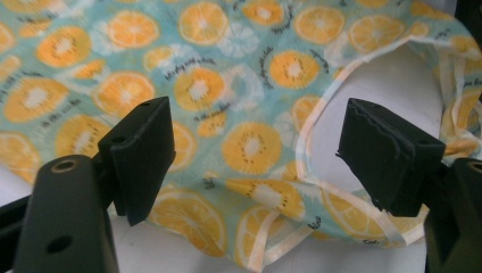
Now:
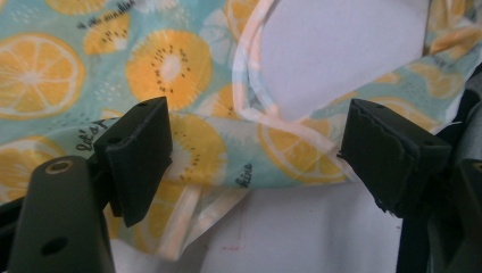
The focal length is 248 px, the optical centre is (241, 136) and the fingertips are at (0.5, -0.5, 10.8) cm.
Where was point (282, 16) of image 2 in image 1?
[328, 119]
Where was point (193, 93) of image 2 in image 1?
[268, 165]
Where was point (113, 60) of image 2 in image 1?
[214, 141]
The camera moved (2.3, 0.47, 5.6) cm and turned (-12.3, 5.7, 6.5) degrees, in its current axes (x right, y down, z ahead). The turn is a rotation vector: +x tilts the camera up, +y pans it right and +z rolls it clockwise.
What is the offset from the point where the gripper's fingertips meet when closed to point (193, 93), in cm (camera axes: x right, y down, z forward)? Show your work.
Match in image 1: (268, 165)
Lens distortion: small
Corrected for the turn = (268, 165) rotated by (12.3, -5.7, -6.5) degrees = (243, 110)
Disparity in x = 243 − 193 = 50 px
Pixels from centre = 243 − 241 = 2 px
Depth = (focal length × move right − pixels from centre × move ahead) ÷ disparity = (248 × 2.3 − 2 × 5.6) ÷ 50 = (570.4 − 11.2) ÷ 50 = 559.2 ÷ 50 = 11.2 cm
Right of the camera = (x − centre x) × depth ÷ focal length = (193 − 241) × 11.2 ÷ 248 = -2.2 cm
Down from the camera = (y − centre y) × depth ÷ focal length = (93 − 136) × 11.2 ÷ 248 = -1.9 cm
From the fingertips = (right, down, depth) − fingertips = (-2.2, -1.9, 11.2) − (0.5, -0.5, 10.8) = (-2.7, -1.4, 0.4) cm
Between the fingers? maybe
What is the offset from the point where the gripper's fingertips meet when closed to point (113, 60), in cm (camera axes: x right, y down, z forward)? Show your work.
Match in image 1: (214, 141)
Lens distortion: small
Corrected for the turn = (214, 141) rotated by (12.3, -5.7, -6.5) degrees = (186, 91)
Disparity in x = 186 − 113 = 73 px
Pixels from centre = 186 − 241 = -55 px
Depth = (focal length × move right − pixels from centre × move ahead) ÷ disparity = (248 × 2.3 − (-55) × 5.6) ÷ 73 = (570.4 − (-308)) ÷ 73 = 878.4 ÷ 73 = 12.0 cm
Right of the camera = (x − centre x) × depth ÷ focal length = (113 − 241) × 12.0 ÷ 248 = -6.2 cm
Down from the camera = (y − centre y) × depth ÷ focal length = (60 − 136) × 12.0 ÷ 248 = -3.7 cm
From the fingertips = (right, down, depth) − fingertips = (-6.2, -3.7, 12.0) − (0.5, -0.5, 10.8) = (-6.7, -3.2, 1.2) cm
Between the fingers? no
